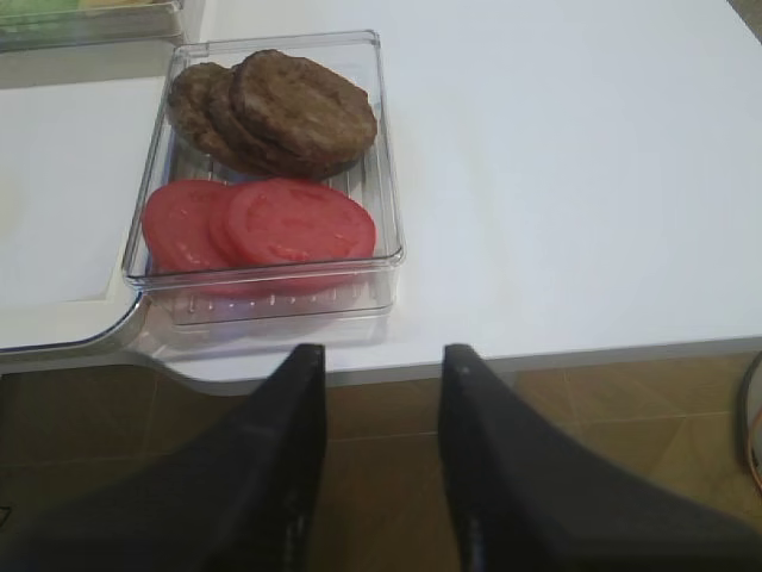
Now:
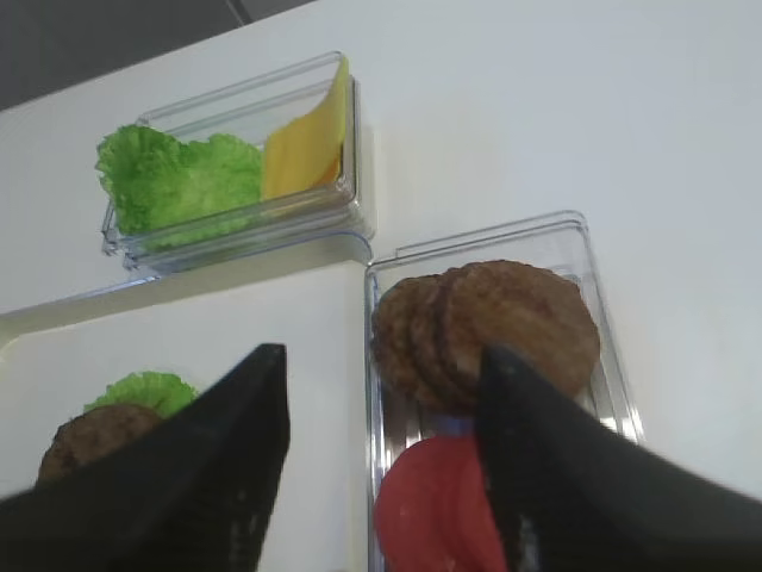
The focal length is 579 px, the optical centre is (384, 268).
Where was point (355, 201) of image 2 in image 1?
[177, 9]
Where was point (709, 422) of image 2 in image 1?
[452, 202]
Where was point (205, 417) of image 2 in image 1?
on the gripper
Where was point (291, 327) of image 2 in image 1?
[89, 121]
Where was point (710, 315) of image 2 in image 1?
[466, 136]
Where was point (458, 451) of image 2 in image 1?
[237, 187]
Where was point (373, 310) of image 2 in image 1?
[175, 76]
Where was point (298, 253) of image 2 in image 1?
[110, 57]
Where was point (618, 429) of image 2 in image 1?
[381, 202]
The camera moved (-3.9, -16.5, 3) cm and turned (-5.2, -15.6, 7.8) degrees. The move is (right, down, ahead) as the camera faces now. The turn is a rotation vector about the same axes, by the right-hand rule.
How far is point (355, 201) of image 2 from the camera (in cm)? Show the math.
In image 1: (177, 9)
Lens distortion: small
Without the rotation = (177, 9) rotated by (5.2, 15.6, -7.8) degrees = (302, -17)
Shift in y = -17 - 201 = -218 px
Pixels from centre = -17 - 268 = -285 px
Depth = (focal length · move down - pixels from centre · move ahead) / shift = (579 · (-16.5) - (-285) · 3) / (-218) = (-9553.5 - (-855)) / (-218) = -8698.5 / (-218) = 39.9 cm
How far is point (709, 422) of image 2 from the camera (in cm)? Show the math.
In image 1: (452, 202)
Lens distortion: small
Without the rotation = (452, 202) rotated by (5.2, 15.6, -7.8) degrees = (609, 120)
Shift in y = 120 - 422 = -302 px
Pixels from centre = 120 - 268 = -148 px
Depth = (focal length · move down - pixels from centre · move ahead) / shift = (579 · (-16.5) - (-148) · 3) / (-302) = (-9553.5 - (-444)) / (-302) = -9109.5 / (-302) = 30.2 cm
